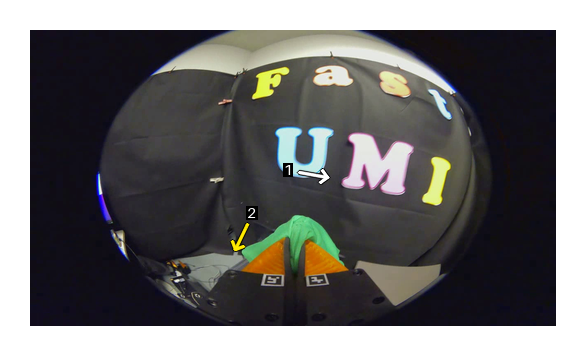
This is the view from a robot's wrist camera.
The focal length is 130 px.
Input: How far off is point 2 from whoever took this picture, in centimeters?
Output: 113.1 centimetres.
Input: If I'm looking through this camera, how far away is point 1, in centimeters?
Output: 69.9 centimetres.
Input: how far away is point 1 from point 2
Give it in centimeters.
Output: 122.1 centimetres.
